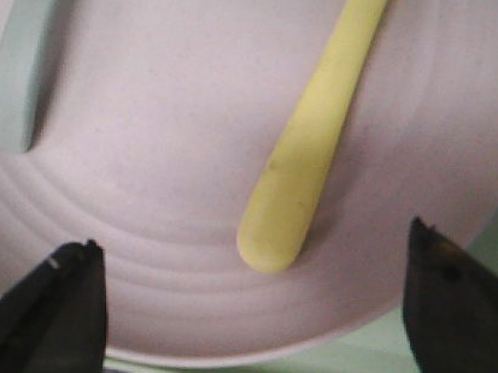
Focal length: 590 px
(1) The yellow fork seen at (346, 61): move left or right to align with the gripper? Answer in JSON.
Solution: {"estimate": "left"}
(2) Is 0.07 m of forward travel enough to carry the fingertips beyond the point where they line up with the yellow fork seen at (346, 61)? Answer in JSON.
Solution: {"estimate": false}
